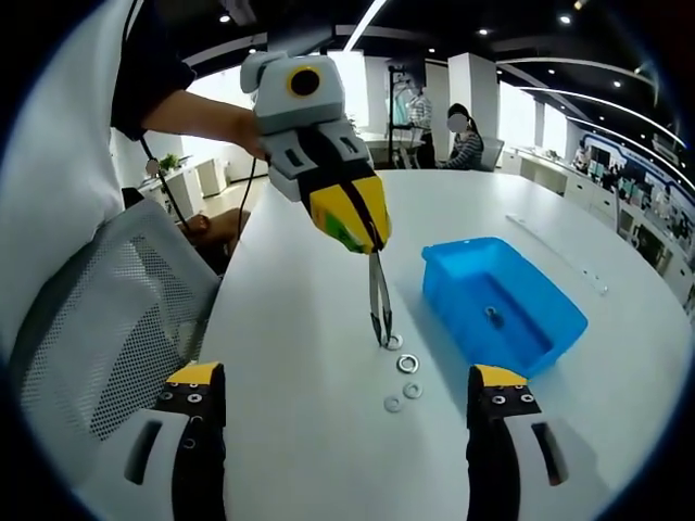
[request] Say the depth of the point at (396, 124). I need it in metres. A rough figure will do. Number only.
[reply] 1.67
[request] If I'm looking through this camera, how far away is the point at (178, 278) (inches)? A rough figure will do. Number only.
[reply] 9
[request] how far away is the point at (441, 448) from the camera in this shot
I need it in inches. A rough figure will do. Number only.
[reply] 4
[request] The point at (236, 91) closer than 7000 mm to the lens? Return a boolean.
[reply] True
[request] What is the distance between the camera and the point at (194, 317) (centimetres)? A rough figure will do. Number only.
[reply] 23
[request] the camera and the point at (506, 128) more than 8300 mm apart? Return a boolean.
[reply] False
